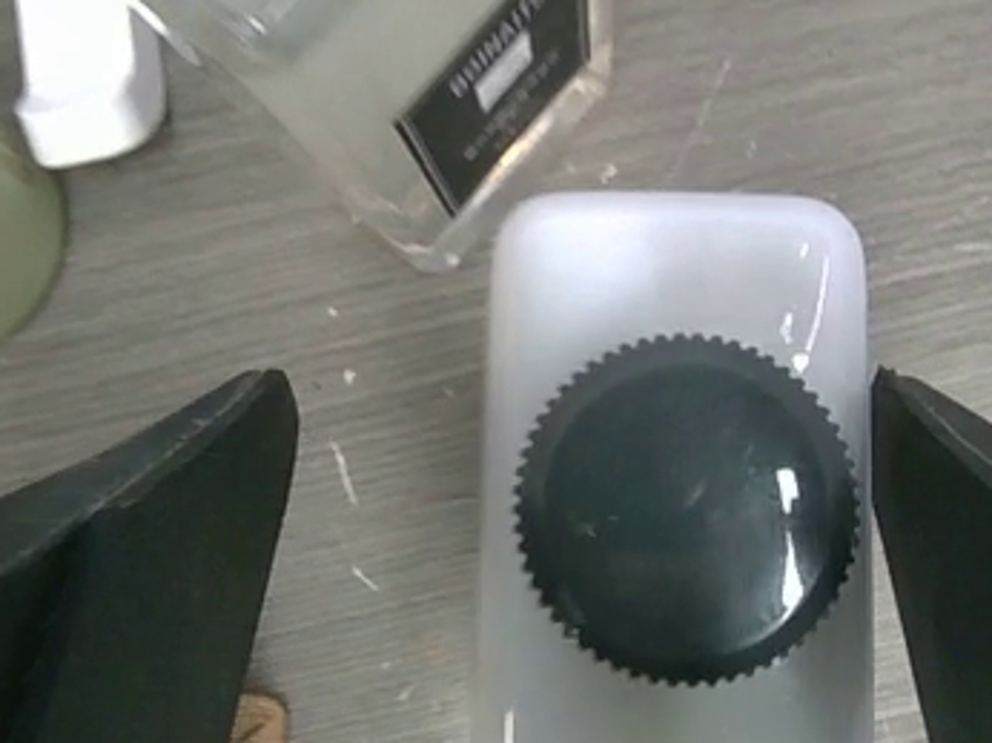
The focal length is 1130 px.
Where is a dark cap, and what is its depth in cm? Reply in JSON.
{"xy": [686, 512], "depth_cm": 11.2}
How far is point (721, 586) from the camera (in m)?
0.111
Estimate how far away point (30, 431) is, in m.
0.292
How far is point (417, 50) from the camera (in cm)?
17.2
